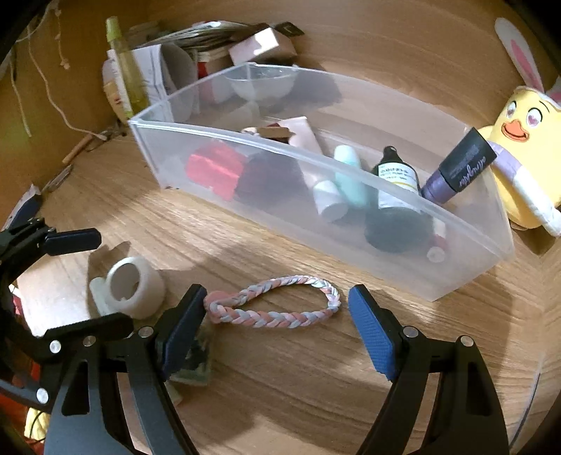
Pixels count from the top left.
The range from the camera to the point at (249, 280) is 13.4 cm.
Between the point at (324, 299) and the point at (347, 84), the lens is nearest to the point at (324, 299).
Out of the point at (413, 85) and the point at (108, 268), the one further from the camera is the point at (413, 85).
